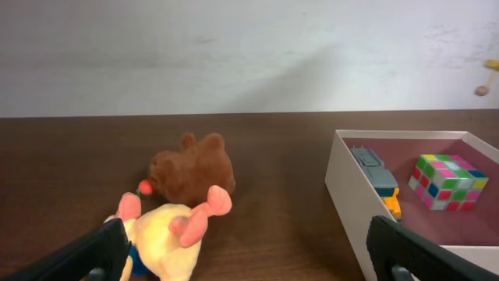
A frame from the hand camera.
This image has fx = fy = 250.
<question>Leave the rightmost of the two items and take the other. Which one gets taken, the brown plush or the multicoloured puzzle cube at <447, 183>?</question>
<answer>the brown plush</answer>
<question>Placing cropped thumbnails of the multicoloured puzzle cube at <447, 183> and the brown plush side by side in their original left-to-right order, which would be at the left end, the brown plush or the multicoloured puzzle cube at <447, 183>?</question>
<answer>the brown plush</answer>
